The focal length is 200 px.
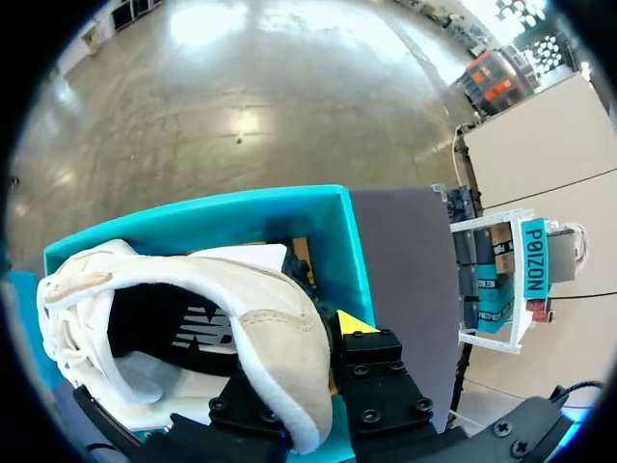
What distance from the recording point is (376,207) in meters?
0.332

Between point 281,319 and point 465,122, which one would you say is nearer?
point 281,319

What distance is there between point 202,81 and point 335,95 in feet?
3.486

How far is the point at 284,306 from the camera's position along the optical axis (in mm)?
76

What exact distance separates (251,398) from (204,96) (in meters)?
1.635

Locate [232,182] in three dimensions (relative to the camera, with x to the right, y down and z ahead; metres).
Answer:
(-0.486, -0.296, 1.003)

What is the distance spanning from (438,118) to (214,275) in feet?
8.087

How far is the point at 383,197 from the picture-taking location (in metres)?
0.340

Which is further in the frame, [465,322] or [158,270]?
[465,322]

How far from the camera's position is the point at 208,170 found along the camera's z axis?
97.0 cm

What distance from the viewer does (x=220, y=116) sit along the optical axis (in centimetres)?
102.4

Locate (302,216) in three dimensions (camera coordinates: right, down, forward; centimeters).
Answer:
(-1.9, -2.0, 19.4)

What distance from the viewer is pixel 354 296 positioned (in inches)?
6.44

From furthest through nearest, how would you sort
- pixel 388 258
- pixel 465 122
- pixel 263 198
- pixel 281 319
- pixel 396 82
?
pixel 465 122, pixel 396 82, pixel 388 258, pixel 263 198, pixel 281 319

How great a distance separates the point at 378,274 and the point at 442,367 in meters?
0.313

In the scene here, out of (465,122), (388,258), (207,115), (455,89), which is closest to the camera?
(388,258)

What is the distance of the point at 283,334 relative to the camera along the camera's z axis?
65 millimetres

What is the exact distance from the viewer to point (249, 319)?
6.5cm

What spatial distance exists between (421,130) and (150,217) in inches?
79.49

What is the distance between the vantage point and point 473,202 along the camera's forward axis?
1.137 metres

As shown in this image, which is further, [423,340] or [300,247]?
[423,340]

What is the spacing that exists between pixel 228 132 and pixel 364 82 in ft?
4.254

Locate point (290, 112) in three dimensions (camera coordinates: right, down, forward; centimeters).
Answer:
(-21.1, -83.5, 116.5)
